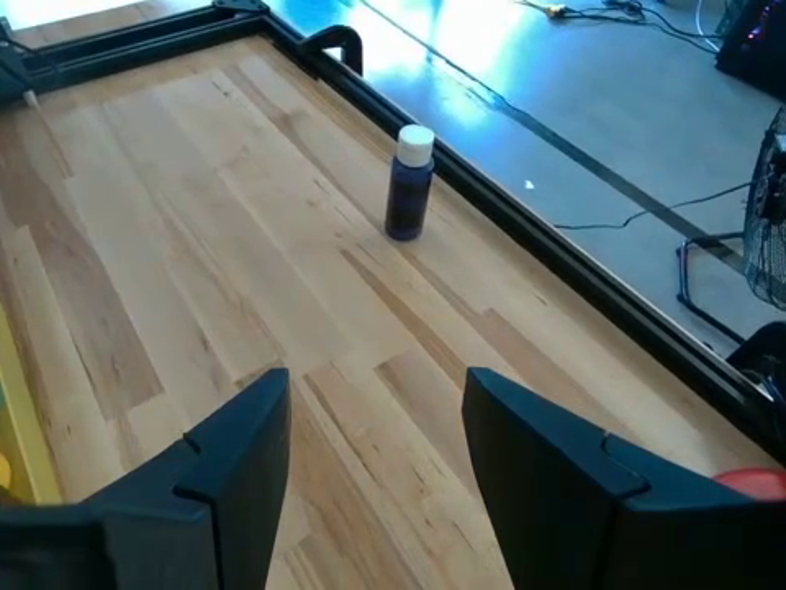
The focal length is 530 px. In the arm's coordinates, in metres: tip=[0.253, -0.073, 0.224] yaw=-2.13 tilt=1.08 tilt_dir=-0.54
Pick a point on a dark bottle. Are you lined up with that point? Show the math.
Dark bottle: pixel (413, 161)
Going straight down, the gripper lands: below the picture
Gap right in the picture ≈ 0.044 m
Gap up in the picture ≈ 0.288 m
Picture right, in the arm's axes = (cos(yaw), sin(yaw)) = (cos(-2.13), sin(-2.13)) = (-0.531, -0.848)
Picture up, in the arm's axes = (-sin(yaw), cos(yaw)) = (0.848, -0.531)
Move = gap right * picture right + gap up * picture up = 0.044 * (-0.531, -0.848) + 0.288 * (0.848, -0.531) = (0.221, -0.190) m
New position = tip + move = (0.253, -0.073) + (0.221, -0.190) = (0.474, -0.263) m
Distance to move = sqrt(0.221^2 + (-0.190)^2) = 0.291 m
Lined up (within 0.02 m)? 0.291 >= 0.02, so no
